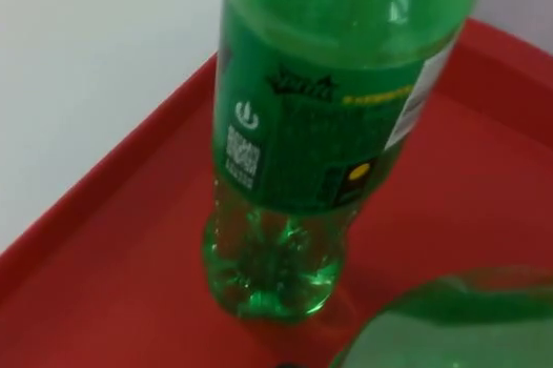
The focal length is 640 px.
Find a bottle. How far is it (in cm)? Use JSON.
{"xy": [333, 54], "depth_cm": 14.5}
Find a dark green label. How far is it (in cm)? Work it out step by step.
Position in the image: (305, 127)
Edge pixels: (217, 96), (387, 147)
Size in the image = √((387 - 217)² + (147 - 96)²) = 177 px
Physical size ≈ 4.8 cm
Depth = focal length × physical size / size in the image = 640 × 4.8 / 177 = 17.4 cm
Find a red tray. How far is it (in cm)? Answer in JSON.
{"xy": [88, 353], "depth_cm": 26.7}
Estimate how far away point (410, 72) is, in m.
0.15
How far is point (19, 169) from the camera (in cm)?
31.7
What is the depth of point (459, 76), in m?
0.35
